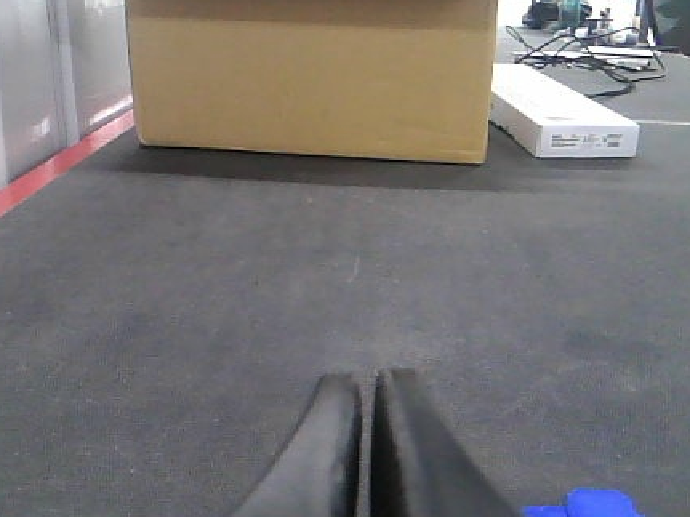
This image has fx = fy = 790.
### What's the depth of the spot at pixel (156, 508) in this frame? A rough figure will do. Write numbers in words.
three hundred eighty millimetres

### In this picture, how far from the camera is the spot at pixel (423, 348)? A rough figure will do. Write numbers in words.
five hundred thirty millimetres

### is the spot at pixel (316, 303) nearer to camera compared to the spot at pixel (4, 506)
nope

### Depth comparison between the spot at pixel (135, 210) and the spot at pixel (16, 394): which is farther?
the spot at pixel (135, 210)

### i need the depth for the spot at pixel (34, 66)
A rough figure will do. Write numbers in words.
nine hundred fifty-seven millimetres

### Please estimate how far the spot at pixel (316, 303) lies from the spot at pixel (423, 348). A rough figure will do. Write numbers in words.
one hundred millimetres

